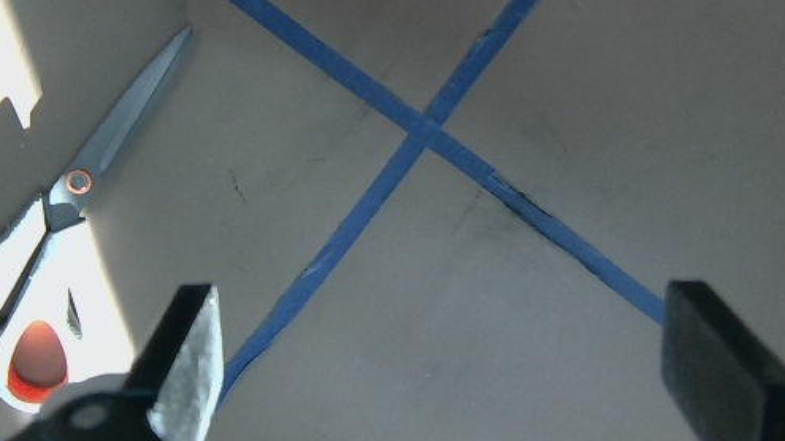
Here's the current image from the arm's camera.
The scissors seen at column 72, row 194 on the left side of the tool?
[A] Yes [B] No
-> [A] Yes
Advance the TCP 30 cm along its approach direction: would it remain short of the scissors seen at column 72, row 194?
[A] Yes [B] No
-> [B] No
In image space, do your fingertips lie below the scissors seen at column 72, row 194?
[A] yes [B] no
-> [A] yes
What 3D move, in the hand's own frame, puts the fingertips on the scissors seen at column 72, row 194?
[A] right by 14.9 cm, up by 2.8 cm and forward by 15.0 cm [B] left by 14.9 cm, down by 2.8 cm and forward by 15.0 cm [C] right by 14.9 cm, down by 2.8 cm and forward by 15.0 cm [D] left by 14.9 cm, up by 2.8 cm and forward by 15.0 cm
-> [B] left by 14.9 cm, down by 2.8 cm and forward by 15.0 cm
